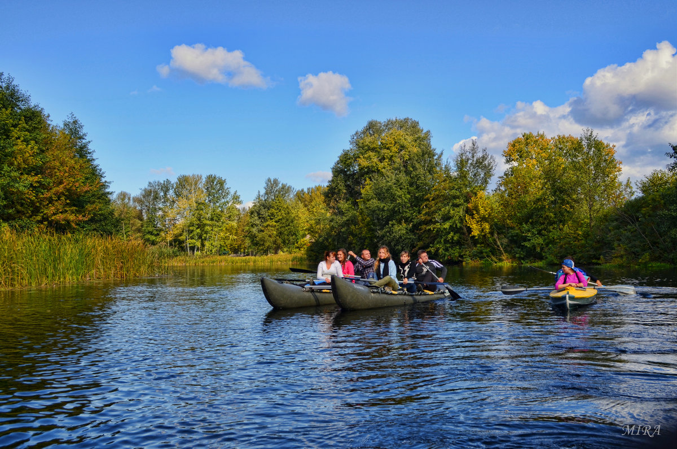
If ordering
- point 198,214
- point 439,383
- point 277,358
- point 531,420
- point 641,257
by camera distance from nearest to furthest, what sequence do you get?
point 531,420
point 439,383
point 277,358
point 641,257
point 198,214

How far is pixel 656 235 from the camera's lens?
30.5 meters

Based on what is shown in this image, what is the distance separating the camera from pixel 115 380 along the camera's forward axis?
649 cm

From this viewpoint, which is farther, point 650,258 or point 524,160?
point 524,160

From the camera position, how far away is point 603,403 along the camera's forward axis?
16.9 ft

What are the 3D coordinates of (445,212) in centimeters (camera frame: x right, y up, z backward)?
(925, 107, -4375)

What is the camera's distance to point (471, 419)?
4812mm

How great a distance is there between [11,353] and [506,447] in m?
7.67

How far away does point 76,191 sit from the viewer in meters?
32.8

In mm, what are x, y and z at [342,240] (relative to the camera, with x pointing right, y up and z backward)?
(475, -1838, -56781)

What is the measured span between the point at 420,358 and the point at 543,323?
15.3 ft

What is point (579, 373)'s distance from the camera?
637 cm

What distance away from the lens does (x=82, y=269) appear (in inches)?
832

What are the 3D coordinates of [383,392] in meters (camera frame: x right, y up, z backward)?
(0.51, -1.92, -5.79)

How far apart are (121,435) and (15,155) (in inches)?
1100

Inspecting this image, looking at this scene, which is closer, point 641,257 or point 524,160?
point 641,257

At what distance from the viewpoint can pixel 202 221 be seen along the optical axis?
71312 mm

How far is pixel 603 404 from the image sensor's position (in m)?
5.11

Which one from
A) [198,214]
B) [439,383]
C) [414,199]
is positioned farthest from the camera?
[198,214]

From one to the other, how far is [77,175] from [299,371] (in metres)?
31.6

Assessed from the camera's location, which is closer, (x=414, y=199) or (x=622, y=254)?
(x=622, y=254)

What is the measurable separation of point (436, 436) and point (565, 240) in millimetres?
35978

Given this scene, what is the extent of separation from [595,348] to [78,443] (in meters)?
7.24
